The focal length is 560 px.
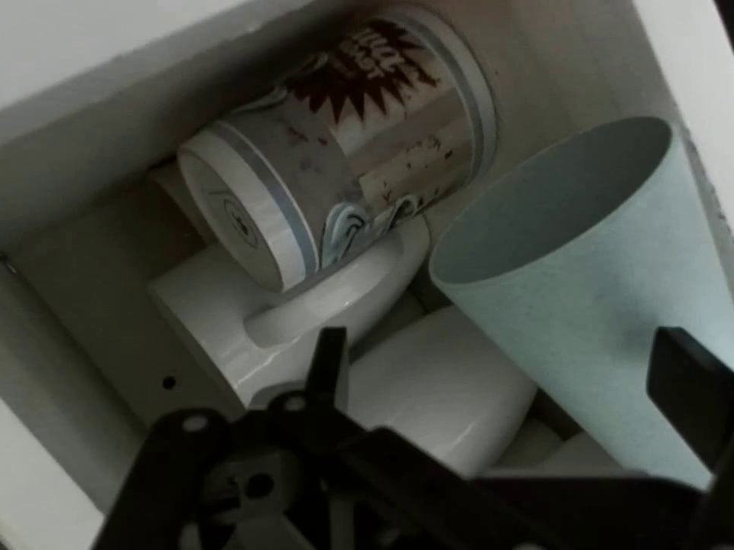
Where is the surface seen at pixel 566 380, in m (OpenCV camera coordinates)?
(0.064, 0.034, 0.176)

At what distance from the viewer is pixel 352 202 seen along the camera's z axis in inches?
8.50

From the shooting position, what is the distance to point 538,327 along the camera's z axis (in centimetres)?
16.3

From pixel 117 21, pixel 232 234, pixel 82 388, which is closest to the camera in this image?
pixel 117 21

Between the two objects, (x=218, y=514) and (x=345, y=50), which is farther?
(x=345, y=50)

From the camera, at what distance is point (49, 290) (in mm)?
369

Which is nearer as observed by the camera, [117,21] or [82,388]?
[117,21]

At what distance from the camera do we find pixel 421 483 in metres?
0.084

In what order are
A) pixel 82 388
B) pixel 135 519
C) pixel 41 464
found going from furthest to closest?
1. pixel 82 388
2. pixel 41 464
3. pixel 135 519

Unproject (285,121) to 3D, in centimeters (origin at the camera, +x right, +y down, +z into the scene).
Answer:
(-2.9, -5.6, 20.6)

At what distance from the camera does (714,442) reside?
0.410 feet

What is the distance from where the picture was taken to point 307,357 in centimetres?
29.6

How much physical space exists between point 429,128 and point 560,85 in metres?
0.051

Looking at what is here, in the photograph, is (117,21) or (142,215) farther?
(142,215)

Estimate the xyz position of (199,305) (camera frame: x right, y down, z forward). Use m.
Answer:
(-0.079, 0.015, 0.270)

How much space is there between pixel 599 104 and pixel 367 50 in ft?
0.295

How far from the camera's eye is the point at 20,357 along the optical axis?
18.2cm

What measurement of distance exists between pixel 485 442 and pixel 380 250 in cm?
11.7

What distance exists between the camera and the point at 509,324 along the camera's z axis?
6.57 inches

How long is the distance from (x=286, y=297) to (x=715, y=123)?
0.588ft

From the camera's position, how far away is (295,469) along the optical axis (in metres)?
0.114

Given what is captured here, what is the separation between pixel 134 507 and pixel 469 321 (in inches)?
9.43
